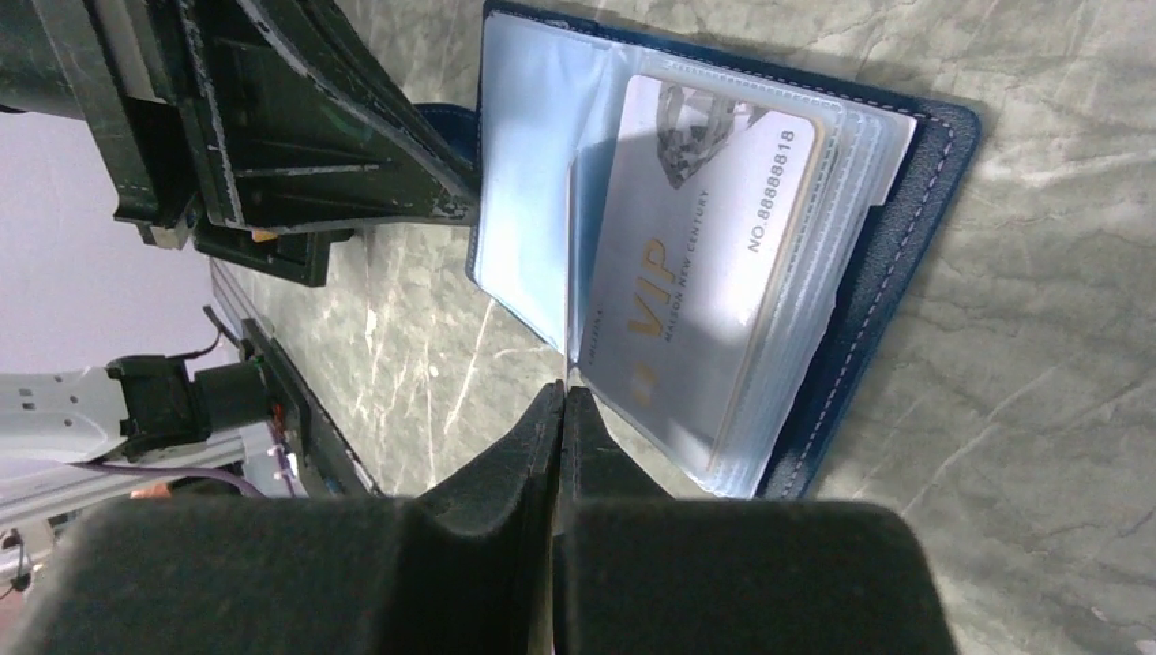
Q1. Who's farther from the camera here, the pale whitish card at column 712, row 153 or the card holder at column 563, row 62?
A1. card holder

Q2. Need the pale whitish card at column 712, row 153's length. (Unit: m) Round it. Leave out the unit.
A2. 0.09

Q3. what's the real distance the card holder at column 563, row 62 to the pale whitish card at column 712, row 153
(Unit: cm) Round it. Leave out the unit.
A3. 6

